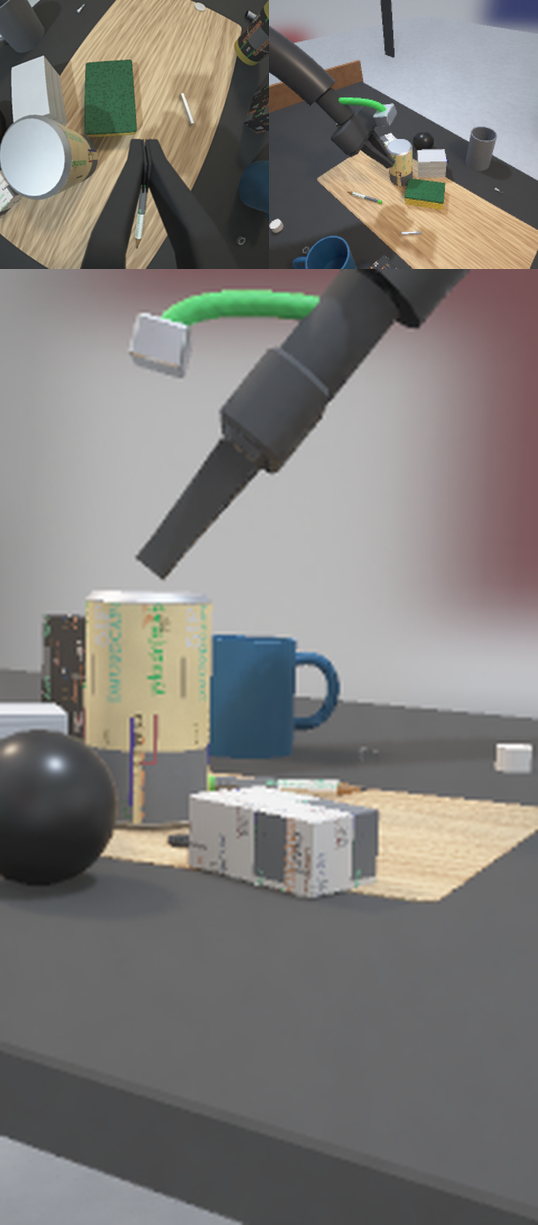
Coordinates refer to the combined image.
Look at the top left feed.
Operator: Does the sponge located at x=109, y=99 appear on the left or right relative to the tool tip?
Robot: Left.
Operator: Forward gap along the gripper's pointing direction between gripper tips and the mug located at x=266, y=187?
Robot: 2.5 centimeters.
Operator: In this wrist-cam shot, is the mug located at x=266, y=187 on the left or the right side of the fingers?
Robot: Right.
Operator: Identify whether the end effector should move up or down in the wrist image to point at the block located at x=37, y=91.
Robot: Up.
